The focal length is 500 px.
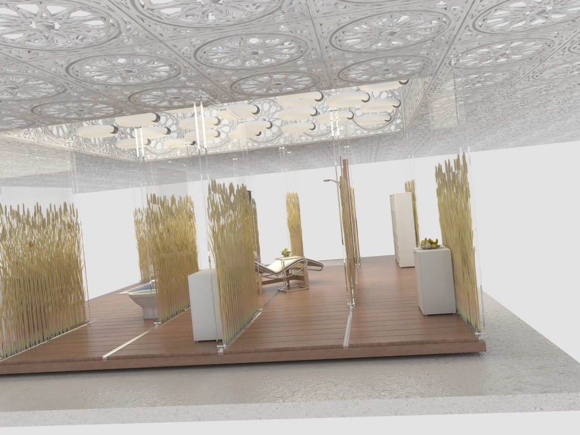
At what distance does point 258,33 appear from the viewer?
4.11m

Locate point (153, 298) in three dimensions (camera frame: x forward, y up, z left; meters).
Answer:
(6.54, -1.06, 1.78)

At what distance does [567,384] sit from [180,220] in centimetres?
545

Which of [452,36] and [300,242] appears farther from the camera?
[300,242]

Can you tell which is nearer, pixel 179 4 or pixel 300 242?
pixel 179 4

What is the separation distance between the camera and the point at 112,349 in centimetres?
549

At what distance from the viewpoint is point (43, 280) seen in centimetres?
623

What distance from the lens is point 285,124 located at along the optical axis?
37.0ft

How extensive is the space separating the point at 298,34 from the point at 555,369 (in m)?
3.48

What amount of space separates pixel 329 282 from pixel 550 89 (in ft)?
15.3

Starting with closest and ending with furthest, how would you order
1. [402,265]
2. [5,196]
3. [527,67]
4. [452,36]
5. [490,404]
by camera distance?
[490,404] → [452,36] → [5,196] → [527,67] → [402,265]

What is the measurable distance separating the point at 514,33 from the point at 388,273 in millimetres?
5397

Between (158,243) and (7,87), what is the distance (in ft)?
8.54

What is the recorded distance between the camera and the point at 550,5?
13.4 ft

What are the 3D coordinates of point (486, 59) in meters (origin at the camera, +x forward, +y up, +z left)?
(5.61, 1.76, -2.20)

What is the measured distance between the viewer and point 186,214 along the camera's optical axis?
7816 mm

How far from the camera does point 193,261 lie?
7927 mm

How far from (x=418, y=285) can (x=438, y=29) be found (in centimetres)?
289

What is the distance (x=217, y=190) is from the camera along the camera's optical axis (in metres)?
5.25

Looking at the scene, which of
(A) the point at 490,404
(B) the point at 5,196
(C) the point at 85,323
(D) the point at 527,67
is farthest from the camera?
(C) the point at 85,323

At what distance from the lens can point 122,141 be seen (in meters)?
10.3

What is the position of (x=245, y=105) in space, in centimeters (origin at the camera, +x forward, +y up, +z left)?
(811, 181, 72)

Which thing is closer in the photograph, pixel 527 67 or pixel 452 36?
pixel 452 36
